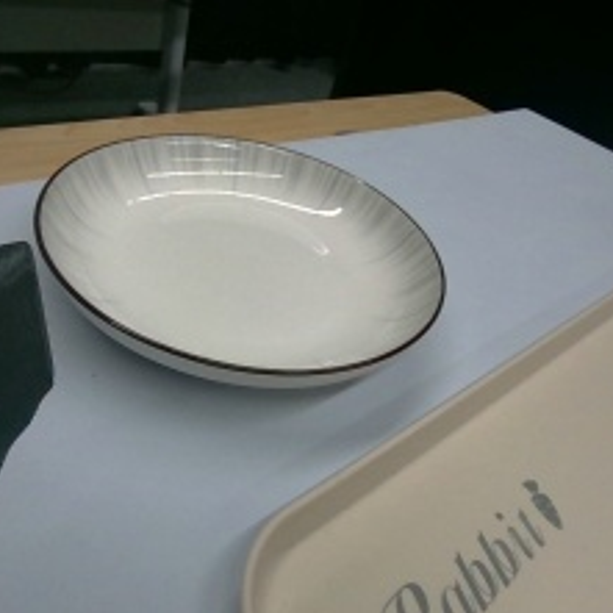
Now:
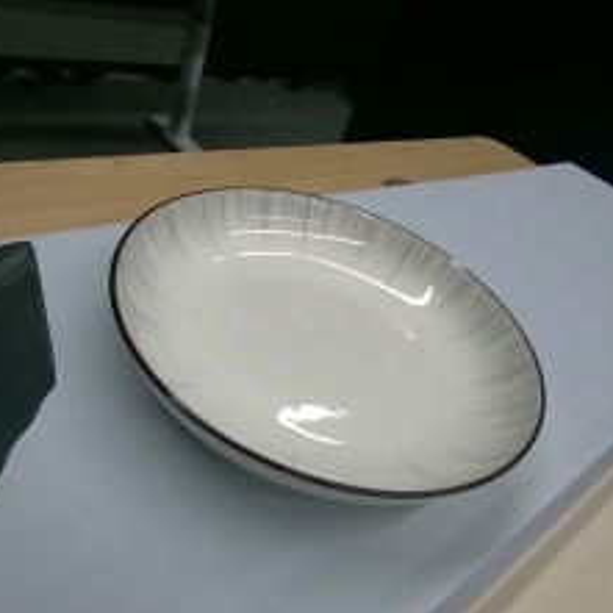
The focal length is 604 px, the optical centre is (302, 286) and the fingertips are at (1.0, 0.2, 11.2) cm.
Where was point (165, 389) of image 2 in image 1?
[90, 306]
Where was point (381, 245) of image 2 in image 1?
[308, 181]
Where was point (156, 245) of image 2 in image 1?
[88, 188]
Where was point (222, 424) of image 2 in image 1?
[145, 331]
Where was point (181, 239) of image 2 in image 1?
[113, 182]
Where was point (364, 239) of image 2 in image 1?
[290, 176]
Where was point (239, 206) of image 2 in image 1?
[171, 151]
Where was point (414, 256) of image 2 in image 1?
[339, 189]
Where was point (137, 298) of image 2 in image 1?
[67, 232]
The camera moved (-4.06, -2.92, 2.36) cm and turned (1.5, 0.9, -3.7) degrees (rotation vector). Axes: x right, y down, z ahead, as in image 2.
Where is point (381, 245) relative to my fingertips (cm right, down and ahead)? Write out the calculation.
Match in image 1: (308, 181)
Lens distortion: small
With the camera's turn undone = (308, 181) rotated by (-1.5, -0.9, 3.7) degrees = (305, 198)
Parallax in x = 305 - 381 = -76 px
Pixels from centre = 305 - 302 = 3 px
Depth = (focal length · move right - pixels from centre · move ahead) / parallax = (604 · (-4.06) - 3 · 2.36) / (-76) = (-2452.24 - 7.08) / (-76) = -2459.32 / (-76) = 32.4 cm
Right of the camera = (x - centre x) · depth / focal length = (381 - 302) · 32.4 / 604 = 4.2 cm
Down from the camera = (y - centre y) · depth / focal length = (245 - 286) · 32.4 / 604 = -2.2 cm
From the fingertips = (right, down, depth) - fingertips = (4.2, -2.2, 32.4) - (1.0, 0.2, 11.2) = (3.2, -2.4, 21.2) cm
Would the fingertips close on that exact spot? no
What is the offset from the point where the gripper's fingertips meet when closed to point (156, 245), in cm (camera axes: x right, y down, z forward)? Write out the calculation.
Match in image 1: (88, 188)
Lens distortion: small
With the camera's turn undone = (88, 188) rotated by (-1.5, -0.9, 3.7) degrees = (84, 190)
Parallax in x = 84 - 156 = -72 px
Pixels from centre = 84 - 302 = -218 px
Depth = (focal length · move right - pixels from centre · move ahead) / parallax = (604 · (-4.06) - (-218) · 2.36) / (-72) = (-2452.24 - (-514.48)) / (-72) = -1937.76 / (-72) = 26.9 cm
Right of the camera = (x - centre x) · depth / focal length = (156 - 302) · 26.9 / 604 = -6.5 cm
Down from the camera = (y - centre y) · depth / focal length = (245 - 286) · 26.9 / 604 = -1.8 cm
From the fingertips = (right, down, depth) - fingertips = (-6.5, -1.8, 26.9) - (1.0, 0.2, 11.2) = (-7.5, -2.0, 15.7) cm
Would the fingertips close on that exact spot? no
